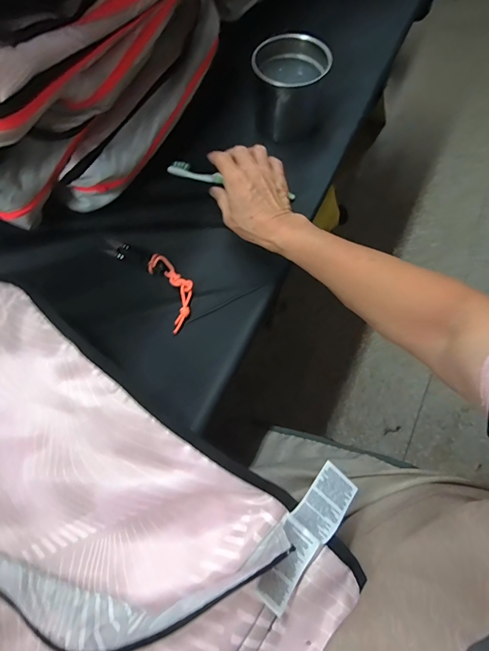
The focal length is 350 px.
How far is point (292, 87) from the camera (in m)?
0.46
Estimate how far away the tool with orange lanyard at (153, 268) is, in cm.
44.8
